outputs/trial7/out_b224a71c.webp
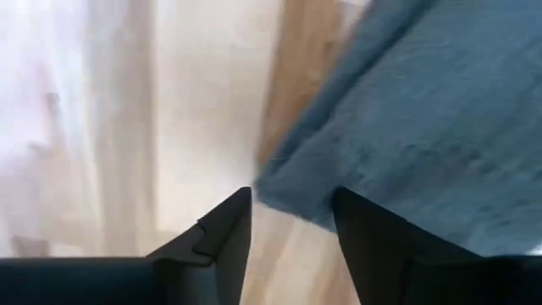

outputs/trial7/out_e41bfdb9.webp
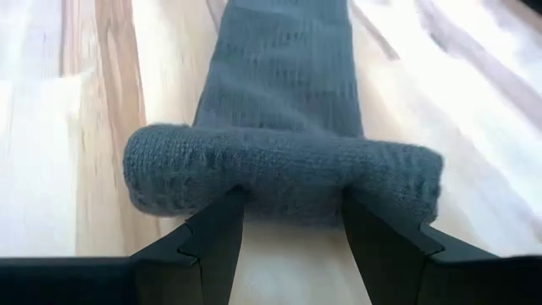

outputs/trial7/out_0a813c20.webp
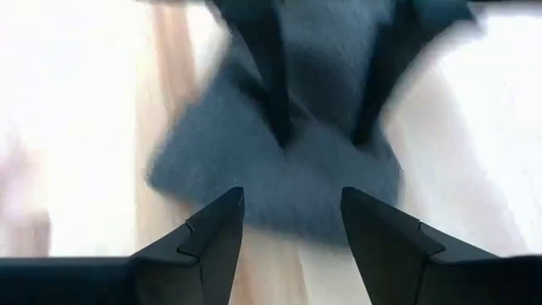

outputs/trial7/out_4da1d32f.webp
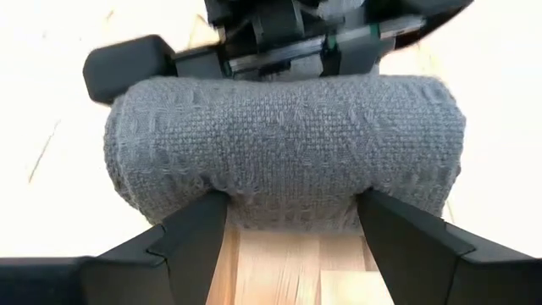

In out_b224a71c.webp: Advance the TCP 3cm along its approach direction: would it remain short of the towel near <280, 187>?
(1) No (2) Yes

1

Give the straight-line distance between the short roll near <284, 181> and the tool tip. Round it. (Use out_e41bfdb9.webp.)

1cm.

